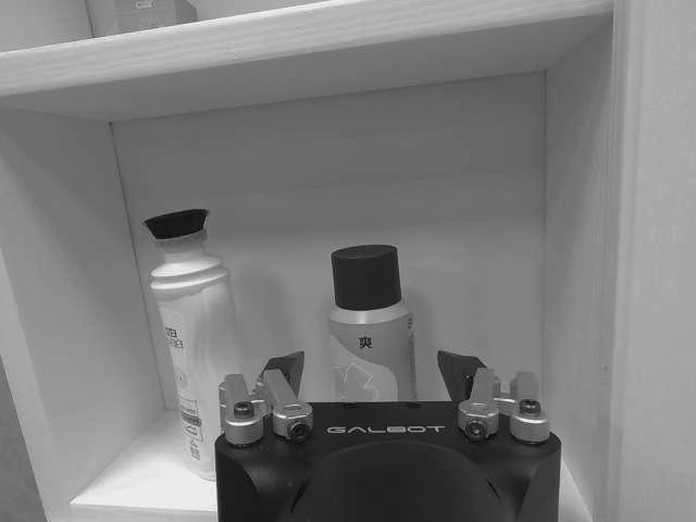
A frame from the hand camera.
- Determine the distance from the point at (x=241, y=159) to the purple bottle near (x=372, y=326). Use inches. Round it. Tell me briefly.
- Around 5 inches.
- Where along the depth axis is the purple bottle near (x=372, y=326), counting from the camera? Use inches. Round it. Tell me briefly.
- 8 inches from the camera.
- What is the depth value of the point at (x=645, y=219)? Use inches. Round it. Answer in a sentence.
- The depth is 5 inches.
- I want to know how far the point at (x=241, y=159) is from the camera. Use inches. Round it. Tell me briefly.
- Approximately 10 inches.
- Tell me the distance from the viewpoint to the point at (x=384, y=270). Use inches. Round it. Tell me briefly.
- 8 inches.
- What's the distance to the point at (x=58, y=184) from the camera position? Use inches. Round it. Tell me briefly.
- About 9 inches.
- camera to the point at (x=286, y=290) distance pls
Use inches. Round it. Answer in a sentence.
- The depth is 11 inches.
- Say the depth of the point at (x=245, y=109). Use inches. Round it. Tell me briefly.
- Around 10 inches.
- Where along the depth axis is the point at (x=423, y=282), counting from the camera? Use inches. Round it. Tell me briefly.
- 10 inches from the camera.
